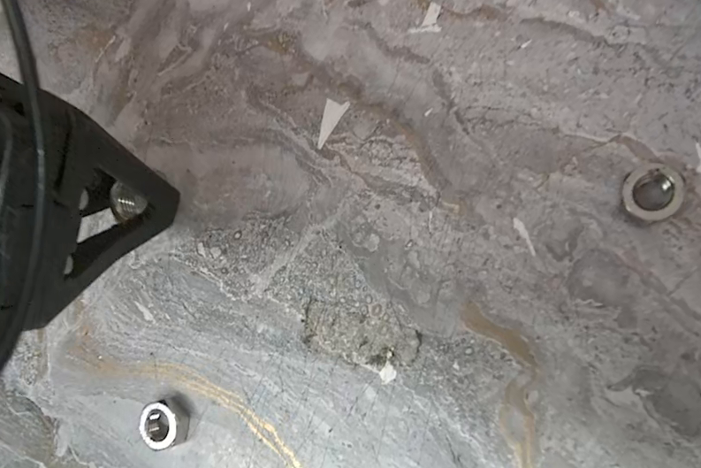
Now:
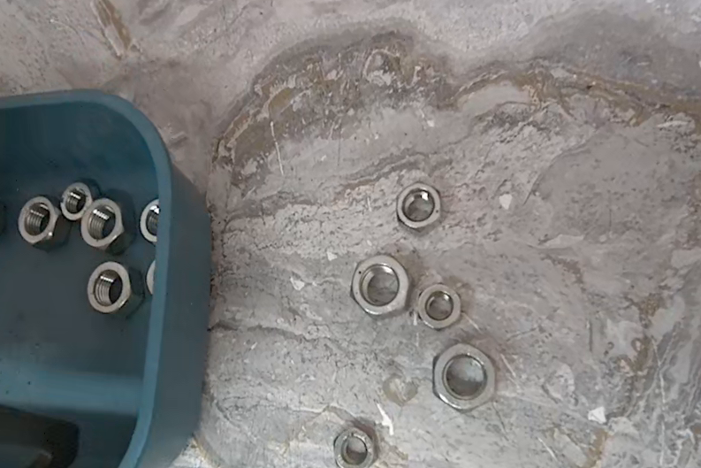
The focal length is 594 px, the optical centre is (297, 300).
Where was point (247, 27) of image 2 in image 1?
out of view
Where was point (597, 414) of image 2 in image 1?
out of view
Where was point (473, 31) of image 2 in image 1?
out of view
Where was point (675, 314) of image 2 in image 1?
out of view
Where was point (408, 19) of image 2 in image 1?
out of view
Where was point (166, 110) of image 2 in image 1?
out of view
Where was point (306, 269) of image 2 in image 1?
out of view
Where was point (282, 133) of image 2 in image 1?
out of view
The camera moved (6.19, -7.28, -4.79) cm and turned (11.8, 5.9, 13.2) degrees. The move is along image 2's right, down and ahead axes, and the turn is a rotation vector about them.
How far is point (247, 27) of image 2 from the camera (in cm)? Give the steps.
In image 1: out of view, so can't triangulate
Estimated depth: about 30.3 cm
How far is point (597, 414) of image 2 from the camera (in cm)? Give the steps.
In image 1: out of view, so can't triangulate
Estimated depth: about 22.7 cm
